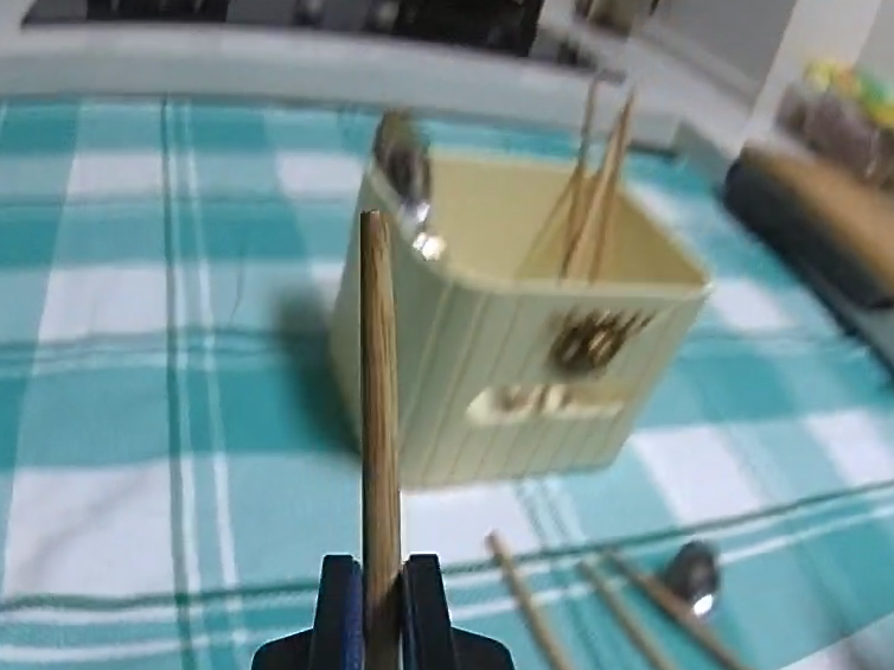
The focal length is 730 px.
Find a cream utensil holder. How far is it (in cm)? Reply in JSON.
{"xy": [528, 369], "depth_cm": 32.2}
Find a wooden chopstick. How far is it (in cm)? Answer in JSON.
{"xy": [652, 588], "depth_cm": 33.6}
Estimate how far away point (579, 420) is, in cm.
36.3
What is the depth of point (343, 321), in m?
0.40
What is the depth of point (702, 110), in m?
0.88
